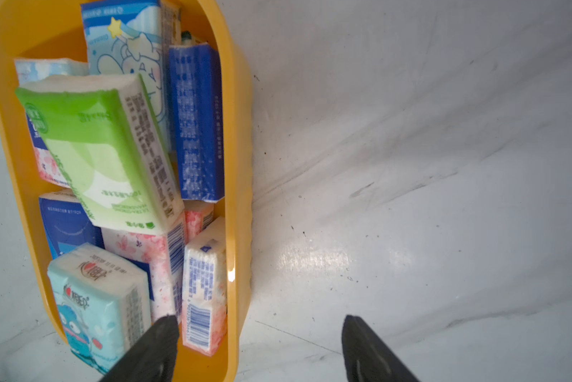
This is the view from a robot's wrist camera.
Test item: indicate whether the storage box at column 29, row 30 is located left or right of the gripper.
left

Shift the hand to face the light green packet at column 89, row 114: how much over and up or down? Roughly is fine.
left by 0.07 m / up by 0.07 m

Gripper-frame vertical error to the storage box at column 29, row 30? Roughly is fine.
up by 0.10 m

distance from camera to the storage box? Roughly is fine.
approx. 0.15 m

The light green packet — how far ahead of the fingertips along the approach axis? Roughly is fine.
approx. 0.04 m

